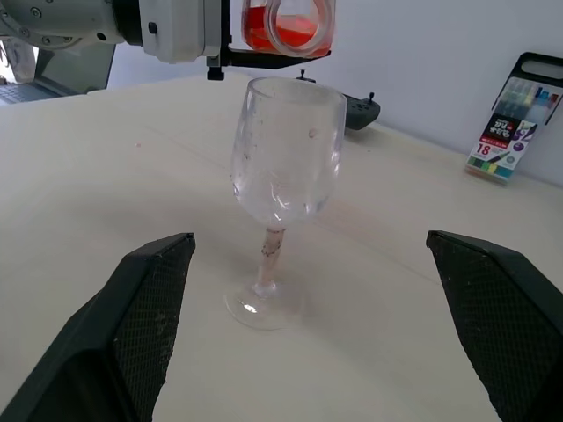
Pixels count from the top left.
Say the depth of the point at (162, 54). Give it in cm. 20.4 cm
How far does the camera sit from the point at (499, 384), in cm? 7.1 cm
From this vantage point, how far off is the point at (157, 352), in cm? 7.4 cm
Which one's nearer, the point at (149, 403) or the point at (269, 256)? the point at (149, 403)
i need the depth for the point at (358, 268)
Give it in cm. 33.9 cm
